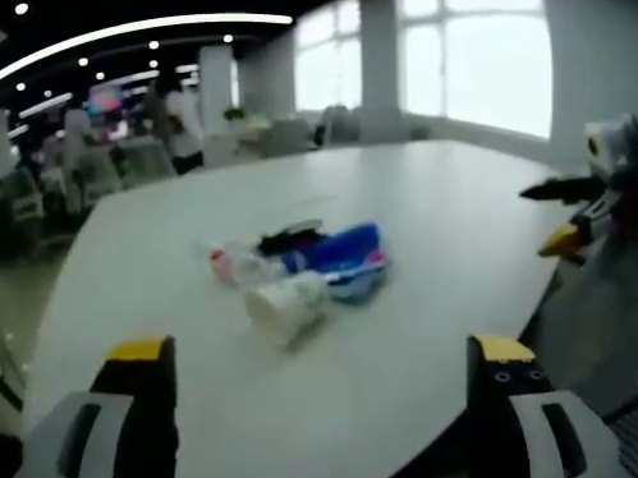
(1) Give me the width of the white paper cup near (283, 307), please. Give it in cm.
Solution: Close to 6.3 cm.
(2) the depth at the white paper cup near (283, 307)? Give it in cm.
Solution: Around 27.2 cm.
